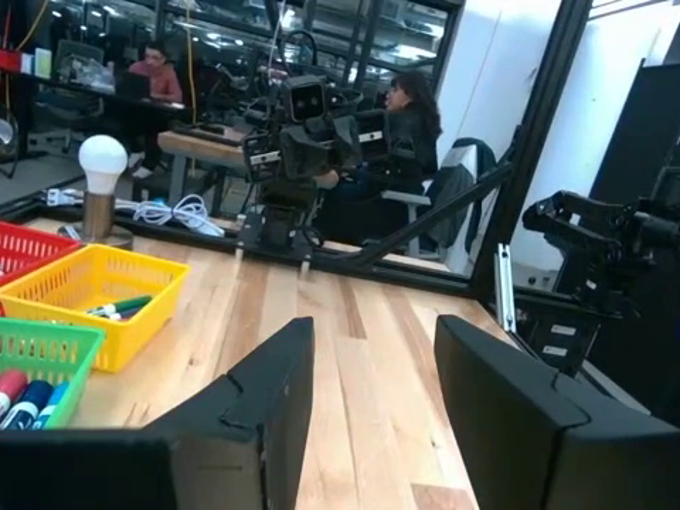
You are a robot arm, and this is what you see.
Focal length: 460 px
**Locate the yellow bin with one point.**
(114, 306)

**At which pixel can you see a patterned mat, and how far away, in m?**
No patterned mat in view, so I can't say.

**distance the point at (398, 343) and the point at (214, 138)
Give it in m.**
Around 1.73 m.

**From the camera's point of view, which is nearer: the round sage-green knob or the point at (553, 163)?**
I can't see the round sage-green knob here.

